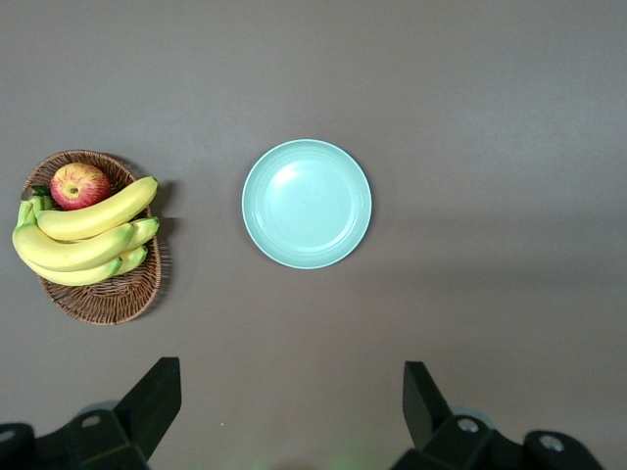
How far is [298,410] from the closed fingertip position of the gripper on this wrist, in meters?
0.56

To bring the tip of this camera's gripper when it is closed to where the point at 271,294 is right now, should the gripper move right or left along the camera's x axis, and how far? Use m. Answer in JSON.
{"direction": "left", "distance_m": 0.064}

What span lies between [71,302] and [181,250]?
200 mm

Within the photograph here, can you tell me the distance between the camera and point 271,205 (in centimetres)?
60.1

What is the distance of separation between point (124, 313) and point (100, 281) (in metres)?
0.08

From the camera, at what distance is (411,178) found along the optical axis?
1.955 feet

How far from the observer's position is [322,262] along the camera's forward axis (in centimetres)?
60.0

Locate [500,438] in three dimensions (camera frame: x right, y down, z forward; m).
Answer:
(0.052, 0.056, 0.106)

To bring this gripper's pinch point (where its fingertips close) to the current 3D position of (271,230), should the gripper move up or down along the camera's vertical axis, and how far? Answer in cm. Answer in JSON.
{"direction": "up", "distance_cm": 7.6}

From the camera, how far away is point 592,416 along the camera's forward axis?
2.162 ft

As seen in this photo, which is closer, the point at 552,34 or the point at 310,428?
the point at 552,34

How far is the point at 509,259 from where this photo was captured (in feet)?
2.02

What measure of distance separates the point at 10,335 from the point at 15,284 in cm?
9.5

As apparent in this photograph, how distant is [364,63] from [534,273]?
0.43m

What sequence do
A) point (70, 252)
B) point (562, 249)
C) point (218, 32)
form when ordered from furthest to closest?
point (562, 249) → point (218, 32) → point (70, 252)

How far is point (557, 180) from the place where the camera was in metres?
0.59

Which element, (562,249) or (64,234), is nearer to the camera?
(64,234)

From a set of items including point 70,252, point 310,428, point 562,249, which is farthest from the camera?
point 310,428

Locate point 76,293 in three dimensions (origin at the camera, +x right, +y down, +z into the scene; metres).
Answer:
(-0.396, 0.089, 0.622)

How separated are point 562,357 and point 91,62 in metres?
0.90

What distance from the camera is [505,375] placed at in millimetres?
650

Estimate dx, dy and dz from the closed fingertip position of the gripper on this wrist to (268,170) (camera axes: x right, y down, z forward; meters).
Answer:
(-0.063, -0.168, 0.424)

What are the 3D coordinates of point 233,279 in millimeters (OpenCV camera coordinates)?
(-138, 67, 630)

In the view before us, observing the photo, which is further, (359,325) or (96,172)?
(359,325)

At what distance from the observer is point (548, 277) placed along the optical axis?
2.031ft

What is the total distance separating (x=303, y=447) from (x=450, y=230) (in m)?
0.46

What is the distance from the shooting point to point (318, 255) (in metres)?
0.61
